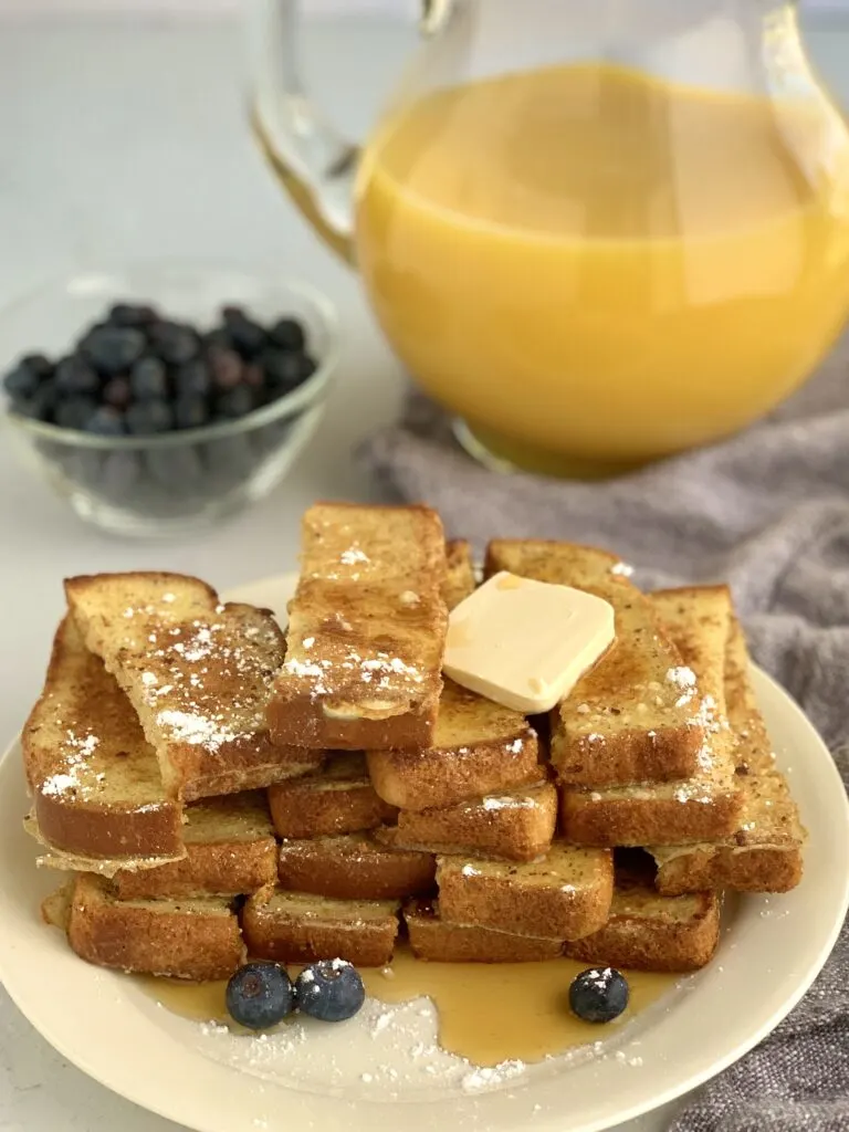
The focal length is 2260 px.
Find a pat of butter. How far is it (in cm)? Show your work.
Pixel: (526, 641)
Opposite edges: (444, 654), (612, 625)
Size in pixels = √((612 − 444)² + (654 − 625)²) = 170 px
True size ≈ 4.1 cm
Depth = focal length × true size ÷ size in pixels = 2260 × 4.1 ÷ 170 = 54.5 cm
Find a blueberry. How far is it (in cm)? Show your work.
Pixel: (260, 995)
Opposite edges: (230, 1016), (287, 976)
Size in pixels = √((287 − 230)² + (1016 − 976)²) = 70 px
True size ≈ 1.6 cm
Depth = focal length × true size ÷ size in pixels = 2260 × 1.6 ÷ 70 = 51.7 cm
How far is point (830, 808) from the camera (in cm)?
55.5
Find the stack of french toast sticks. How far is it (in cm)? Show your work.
Pixel: (396, 769)
Opposite edges: (29, 758), (787, 787)
Size in pixels = √((787 − 29)² + (787 − 758)²) = 759 px
True size ≈ 17.9 cm
Depth = focal length × true size ÷ size in pixels = 2260 × 17.9 ÷ 759 = 53.3 cm
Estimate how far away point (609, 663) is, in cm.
55.9
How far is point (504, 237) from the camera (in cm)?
64.6
